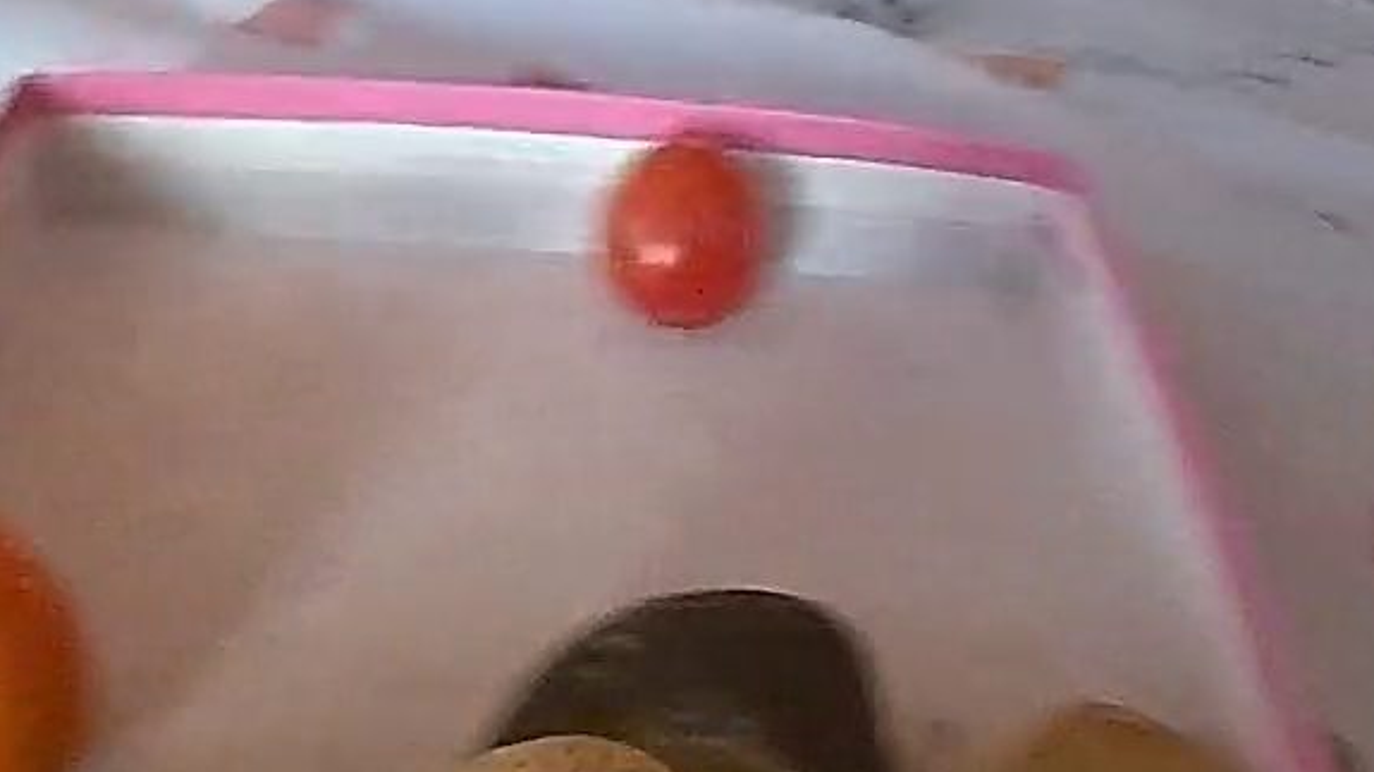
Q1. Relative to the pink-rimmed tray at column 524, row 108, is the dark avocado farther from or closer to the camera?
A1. Closer

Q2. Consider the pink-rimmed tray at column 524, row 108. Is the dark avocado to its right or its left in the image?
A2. Right

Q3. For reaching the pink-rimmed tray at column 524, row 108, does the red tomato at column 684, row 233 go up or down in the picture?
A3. Up

